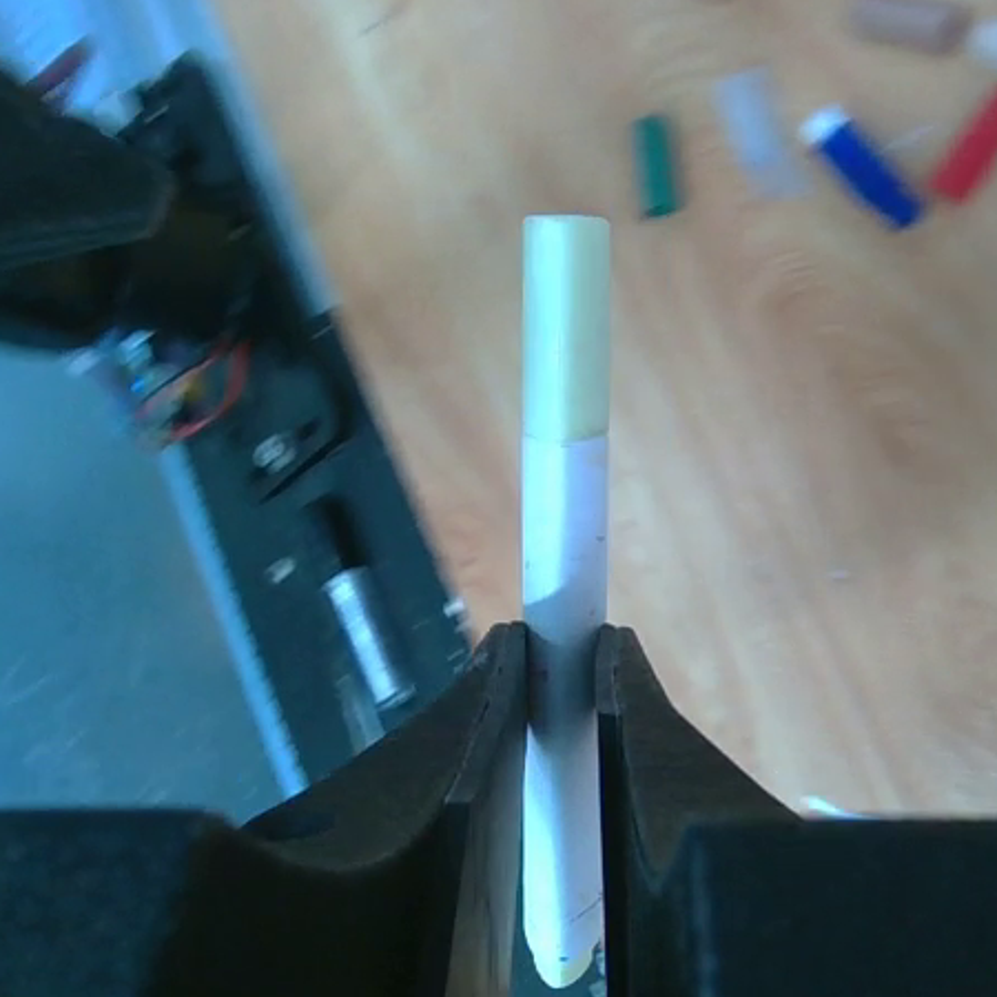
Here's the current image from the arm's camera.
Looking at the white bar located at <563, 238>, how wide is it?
0.012 m
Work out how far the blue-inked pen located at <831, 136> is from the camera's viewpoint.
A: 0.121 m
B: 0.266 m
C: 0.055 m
B
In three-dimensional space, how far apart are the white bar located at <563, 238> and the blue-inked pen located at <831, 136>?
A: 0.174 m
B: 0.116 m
A
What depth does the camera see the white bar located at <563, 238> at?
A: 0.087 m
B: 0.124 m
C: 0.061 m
B
